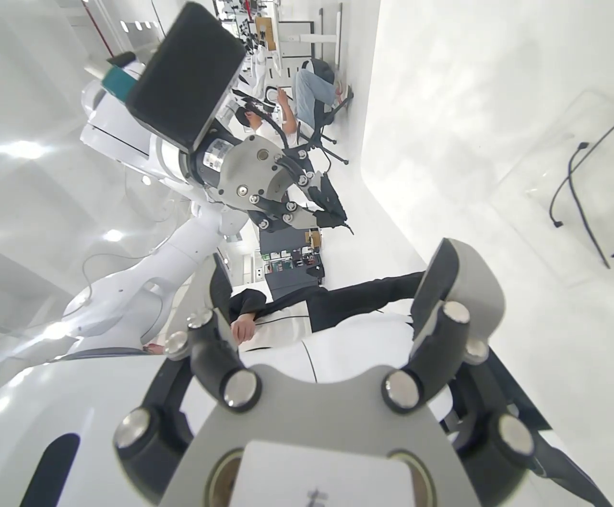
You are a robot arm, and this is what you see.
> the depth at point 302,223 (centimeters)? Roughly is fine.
20 centimeters.
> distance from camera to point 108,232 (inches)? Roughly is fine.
180 inches.
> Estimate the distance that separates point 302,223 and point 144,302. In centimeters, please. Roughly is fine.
41 centimeters.
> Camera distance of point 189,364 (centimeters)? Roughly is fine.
8 centimeters.
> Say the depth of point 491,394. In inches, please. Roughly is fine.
3 inches.
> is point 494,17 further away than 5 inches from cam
Yes.
